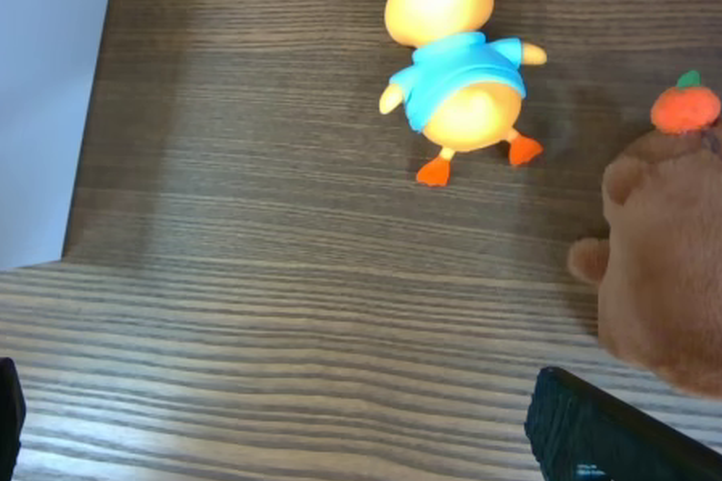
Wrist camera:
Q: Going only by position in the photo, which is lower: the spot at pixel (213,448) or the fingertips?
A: the spot at pixel (213,448)
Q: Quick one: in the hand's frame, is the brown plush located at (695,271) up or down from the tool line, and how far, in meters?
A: 0.035 meters down
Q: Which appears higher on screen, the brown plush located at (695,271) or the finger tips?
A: the brown plush located at (695,271)
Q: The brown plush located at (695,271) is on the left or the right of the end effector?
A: right
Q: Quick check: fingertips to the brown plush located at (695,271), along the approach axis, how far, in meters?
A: 0.093 meters
